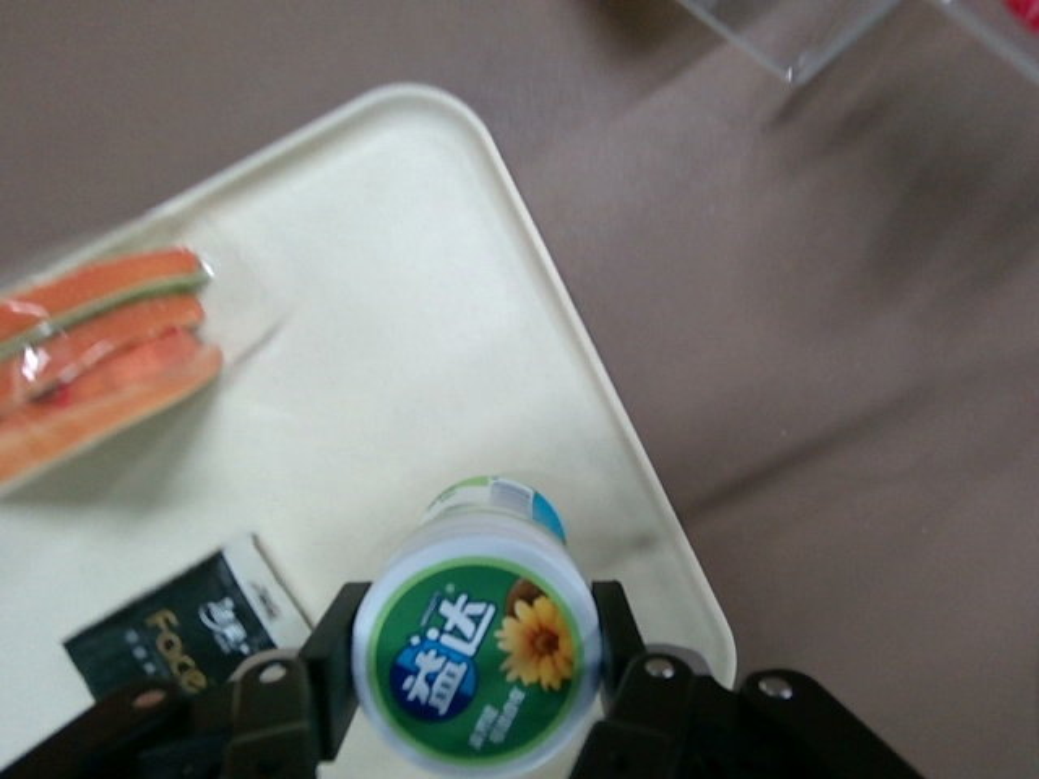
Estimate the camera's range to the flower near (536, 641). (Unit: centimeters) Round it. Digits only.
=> 13
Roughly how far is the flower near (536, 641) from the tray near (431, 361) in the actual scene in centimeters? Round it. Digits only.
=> 13
